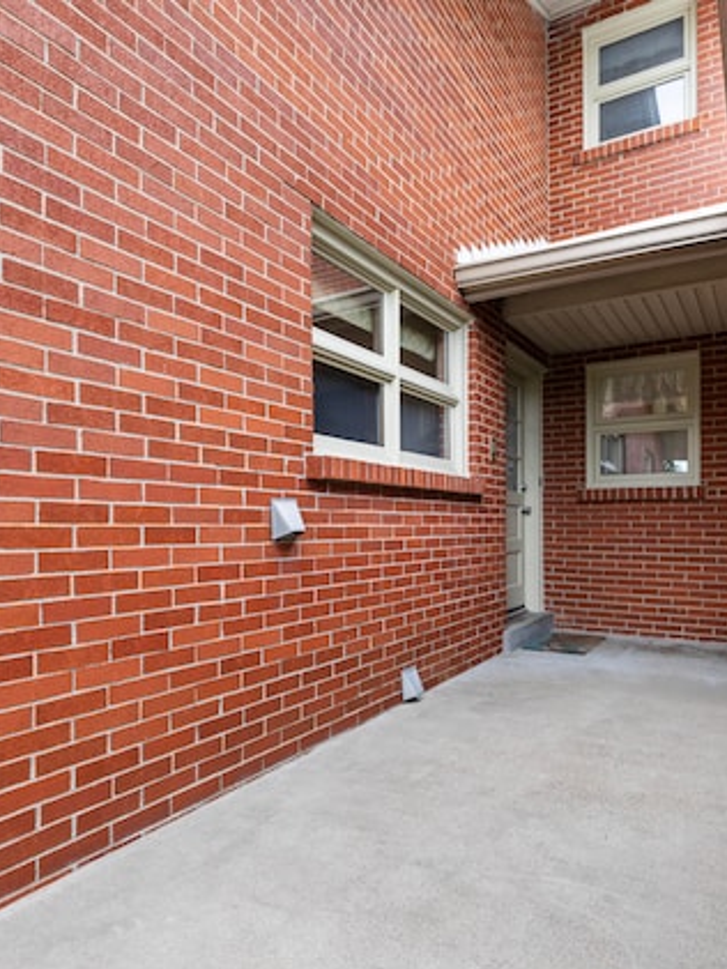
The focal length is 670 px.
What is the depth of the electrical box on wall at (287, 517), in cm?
257.4
